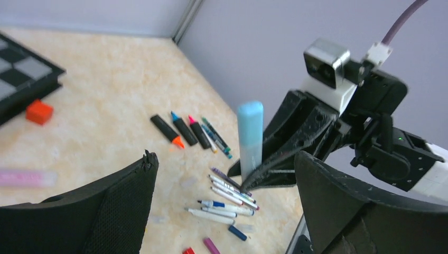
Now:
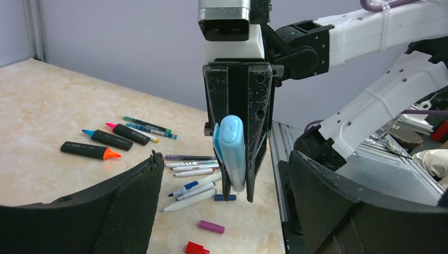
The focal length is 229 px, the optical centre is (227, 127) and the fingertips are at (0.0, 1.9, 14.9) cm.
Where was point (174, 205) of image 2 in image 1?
[197, 210]
